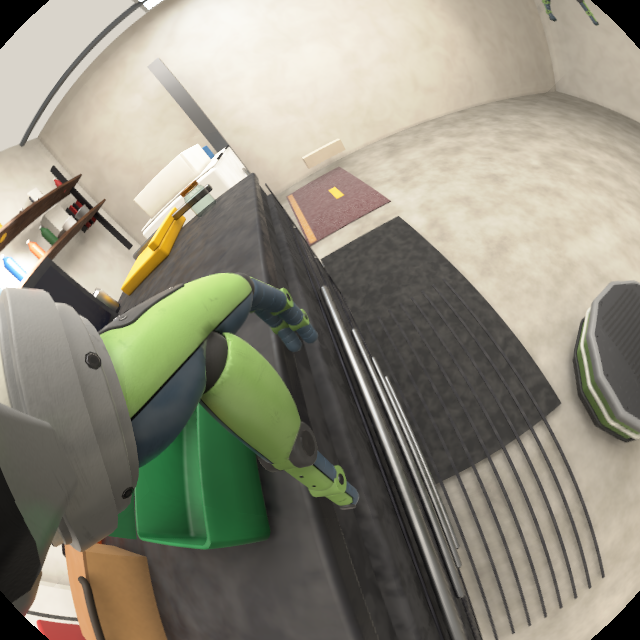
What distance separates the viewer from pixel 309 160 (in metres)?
2.52

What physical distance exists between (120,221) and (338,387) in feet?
12.89

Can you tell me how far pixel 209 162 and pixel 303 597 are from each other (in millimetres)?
2256

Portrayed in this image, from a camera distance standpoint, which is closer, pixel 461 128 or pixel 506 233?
pixel 506 233

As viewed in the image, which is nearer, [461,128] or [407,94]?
[461,128]

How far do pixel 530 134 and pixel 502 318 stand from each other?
259.2cm

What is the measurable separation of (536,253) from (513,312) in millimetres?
452

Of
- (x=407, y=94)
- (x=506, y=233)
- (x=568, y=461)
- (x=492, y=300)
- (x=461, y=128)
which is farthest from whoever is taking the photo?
(x=407, y=94)

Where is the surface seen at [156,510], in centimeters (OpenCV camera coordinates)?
(-14.0, 16.3, 14.0)

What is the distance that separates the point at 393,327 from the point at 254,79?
3106mm

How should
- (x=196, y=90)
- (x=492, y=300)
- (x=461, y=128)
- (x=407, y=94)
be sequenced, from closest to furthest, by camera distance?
(x=492, y=300), (x=196, y=90), (x=461, y=128), (x=407, y=94)

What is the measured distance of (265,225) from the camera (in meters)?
0.46

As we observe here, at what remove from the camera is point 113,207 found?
2.41m

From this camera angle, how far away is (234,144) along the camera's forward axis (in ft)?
8.04

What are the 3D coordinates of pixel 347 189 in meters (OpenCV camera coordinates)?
(0.271, -1.287, 2.256)

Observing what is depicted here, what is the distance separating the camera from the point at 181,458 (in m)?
0.20

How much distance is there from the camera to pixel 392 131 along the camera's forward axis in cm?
272.4

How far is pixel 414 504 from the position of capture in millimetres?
221

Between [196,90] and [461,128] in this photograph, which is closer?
[196,90]

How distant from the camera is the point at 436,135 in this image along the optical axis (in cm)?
224.8

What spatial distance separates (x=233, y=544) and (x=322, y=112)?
3558mm

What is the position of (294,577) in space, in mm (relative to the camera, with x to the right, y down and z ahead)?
(-18, 177, 108)

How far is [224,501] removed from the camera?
0.12 m
